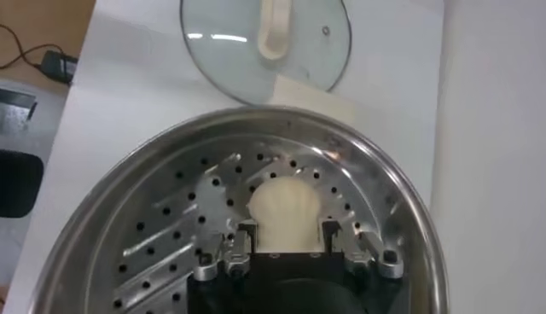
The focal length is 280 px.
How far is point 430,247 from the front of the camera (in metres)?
0.241

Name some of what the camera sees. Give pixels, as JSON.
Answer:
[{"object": "baozi", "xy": [281, 209]}]

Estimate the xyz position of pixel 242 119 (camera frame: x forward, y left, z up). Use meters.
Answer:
(0.212, 0.025, 0.031)

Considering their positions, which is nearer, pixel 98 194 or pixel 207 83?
pixel 98 194

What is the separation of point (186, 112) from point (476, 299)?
20.44 inches

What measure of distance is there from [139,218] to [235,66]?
274mm

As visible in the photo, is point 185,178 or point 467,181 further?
point 467,181

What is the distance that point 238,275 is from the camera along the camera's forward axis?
14.7cm

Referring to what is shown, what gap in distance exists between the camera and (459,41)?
53.7 centimetres

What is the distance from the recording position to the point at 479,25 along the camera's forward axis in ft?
1.700

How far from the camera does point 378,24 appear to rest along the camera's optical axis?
49.5 centimetres

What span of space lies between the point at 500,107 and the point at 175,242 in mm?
514

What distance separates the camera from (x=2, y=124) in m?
0.785

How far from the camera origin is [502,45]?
1.536 feet

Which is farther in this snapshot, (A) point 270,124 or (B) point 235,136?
(B) point 235,136

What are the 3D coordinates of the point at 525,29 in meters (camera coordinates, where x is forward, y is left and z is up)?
(0.438, -0.388, 0.204)

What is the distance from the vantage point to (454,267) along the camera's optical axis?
468mm

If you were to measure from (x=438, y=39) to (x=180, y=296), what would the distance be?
1.931 ft
